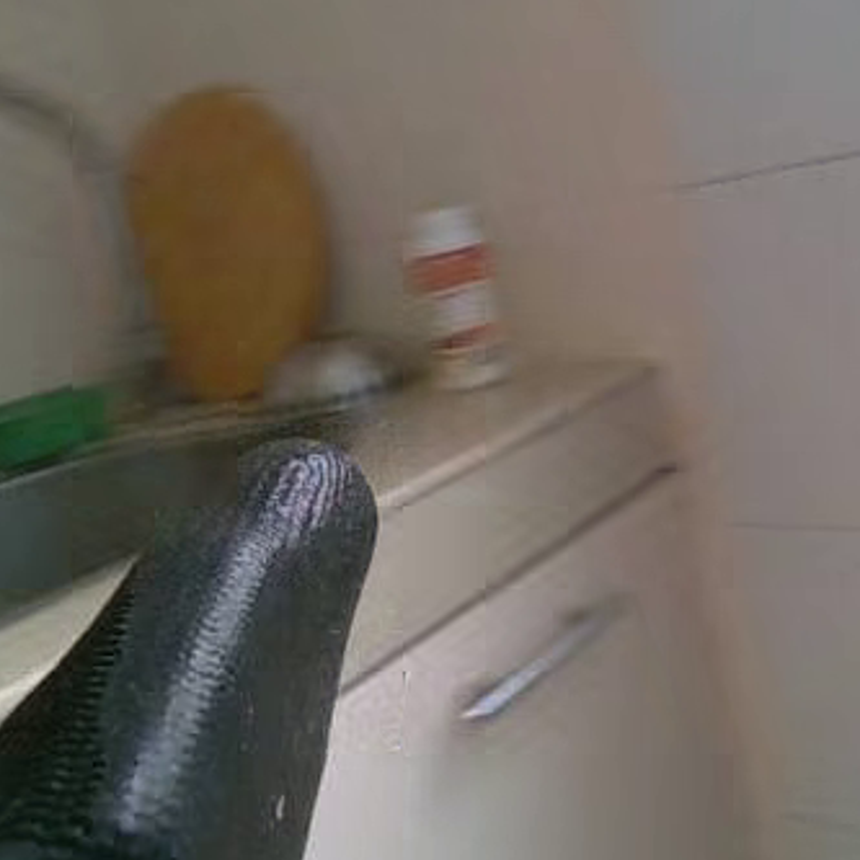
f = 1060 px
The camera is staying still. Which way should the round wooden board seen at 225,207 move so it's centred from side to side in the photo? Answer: Right.
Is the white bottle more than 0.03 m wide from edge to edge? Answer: Yes.
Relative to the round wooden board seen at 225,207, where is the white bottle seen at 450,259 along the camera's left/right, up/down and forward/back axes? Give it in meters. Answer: Right 0.210 m, down 0.062 m, back 0.139 m.
